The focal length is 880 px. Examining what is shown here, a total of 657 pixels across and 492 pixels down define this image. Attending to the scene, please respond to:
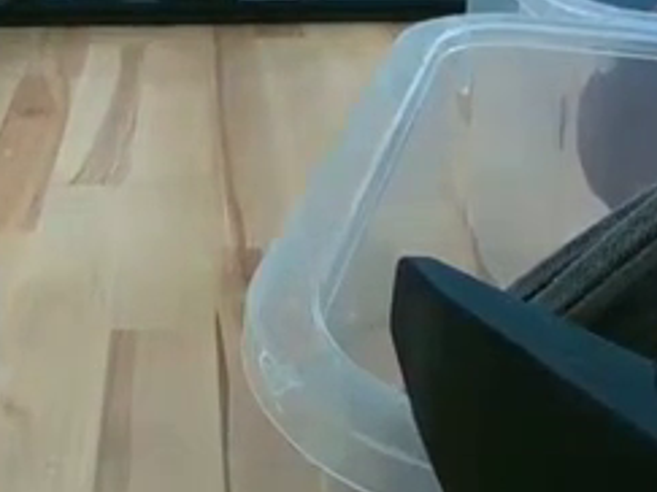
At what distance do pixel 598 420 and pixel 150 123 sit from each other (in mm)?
500

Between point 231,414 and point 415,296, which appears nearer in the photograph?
point 415,296

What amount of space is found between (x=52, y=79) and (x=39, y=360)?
0.31 metres

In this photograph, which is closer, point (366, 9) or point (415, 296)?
point (415, 296)

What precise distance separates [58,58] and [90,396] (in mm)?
383

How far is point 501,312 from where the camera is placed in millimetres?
94

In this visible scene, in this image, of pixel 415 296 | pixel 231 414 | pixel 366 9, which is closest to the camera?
pixel 415 296

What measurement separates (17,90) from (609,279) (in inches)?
19.60

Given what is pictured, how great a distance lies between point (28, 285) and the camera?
0.39 meters

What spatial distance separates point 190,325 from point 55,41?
1.265 ft

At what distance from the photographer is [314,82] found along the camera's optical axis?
62.2 centimetres

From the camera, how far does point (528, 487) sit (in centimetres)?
8.6

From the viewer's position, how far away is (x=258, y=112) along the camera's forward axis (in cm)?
57.1

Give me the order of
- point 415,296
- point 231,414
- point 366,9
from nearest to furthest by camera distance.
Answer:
point 415,296 → point 231,414 → point 366,9

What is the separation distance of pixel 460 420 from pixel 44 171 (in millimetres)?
427

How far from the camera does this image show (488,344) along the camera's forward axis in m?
0.09

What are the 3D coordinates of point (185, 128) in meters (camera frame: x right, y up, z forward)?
(-0.090, 0.074, 0.544)

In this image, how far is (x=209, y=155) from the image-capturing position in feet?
1.70

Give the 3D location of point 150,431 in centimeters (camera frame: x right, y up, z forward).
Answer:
(-6.6, -6.8, 32.2)

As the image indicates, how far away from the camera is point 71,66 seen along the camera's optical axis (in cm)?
62.4

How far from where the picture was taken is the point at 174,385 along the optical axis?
34.5 cm

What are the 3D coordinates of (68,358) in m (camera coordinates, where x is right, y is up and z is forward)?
(-0.106, -0.046, 0.351)
